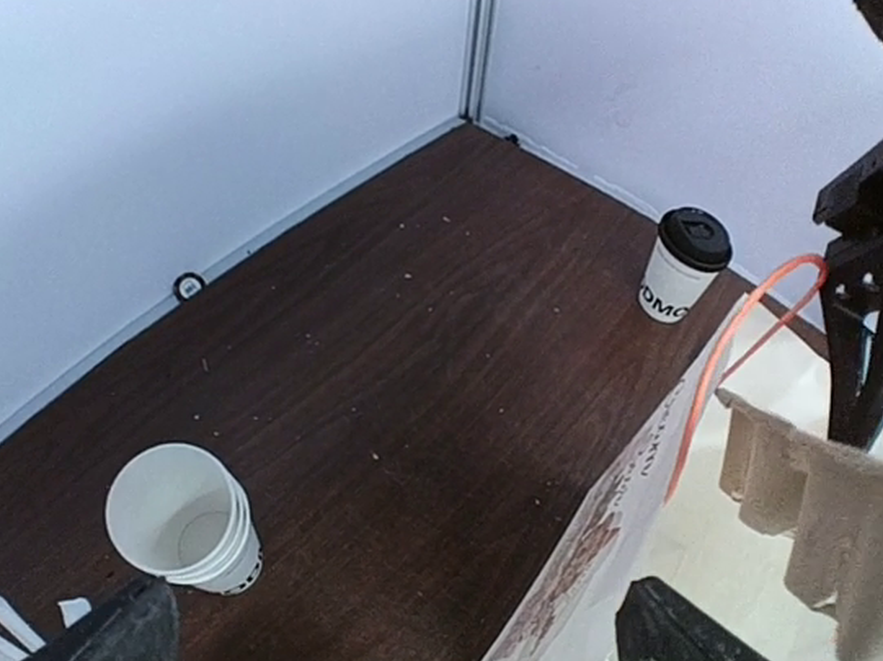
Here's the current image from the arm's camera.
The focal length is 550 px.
**Question:** From the tips of the fingers, how far forward along the approach axis is the brown cup carrier in millimetres?
**Answer:** 23

**Question:** Is the brown cup carrier to the gripper's left or to its right?
**Answer:** right

